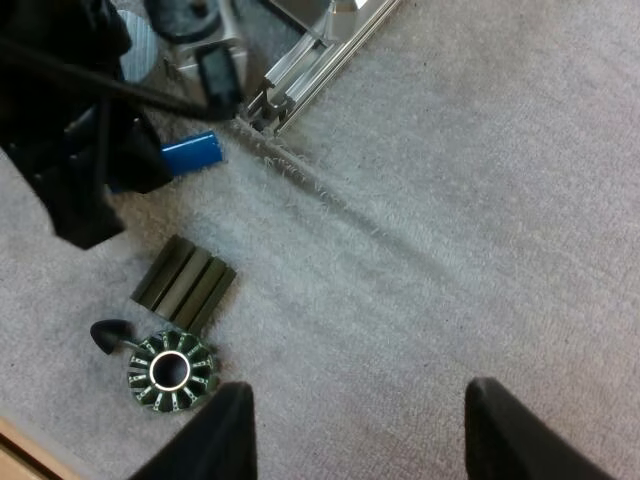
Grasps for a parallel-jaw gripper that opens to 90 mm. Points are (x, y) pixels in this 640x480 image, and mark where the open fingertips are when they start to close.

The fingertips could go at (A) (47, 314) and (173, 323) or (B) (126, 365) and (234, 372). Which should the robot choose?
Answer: B

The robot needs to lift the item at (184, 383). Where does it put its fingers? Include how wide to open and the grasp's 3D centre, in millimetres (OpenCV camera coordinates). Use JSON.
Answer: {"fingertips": [[115, 316], [237, 333]], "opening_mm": 65, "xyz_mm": [-81, 40, 328]}

